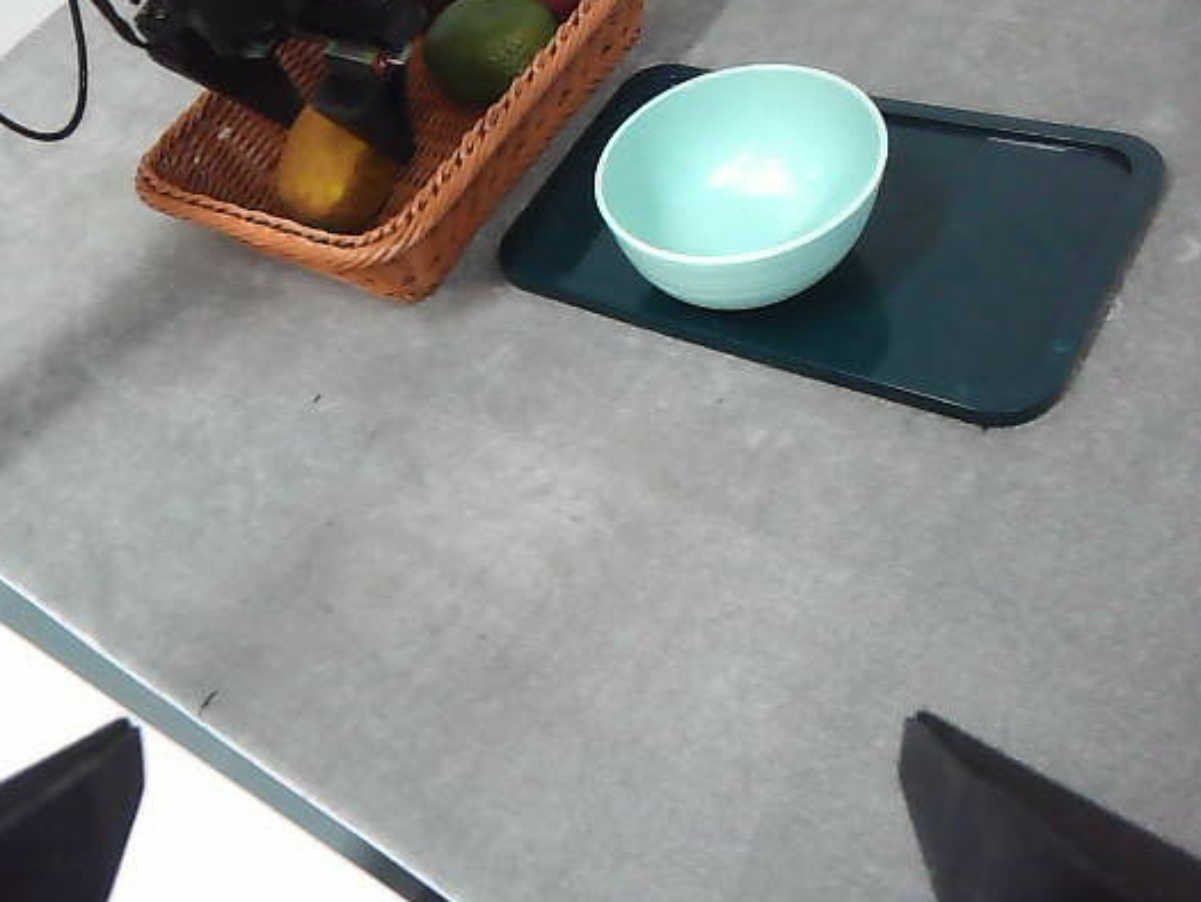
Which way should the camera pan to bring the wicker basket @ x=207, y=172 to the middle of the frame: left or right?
Left.
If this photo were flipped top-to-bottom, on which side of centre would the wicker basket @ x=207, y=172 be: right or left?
Left.
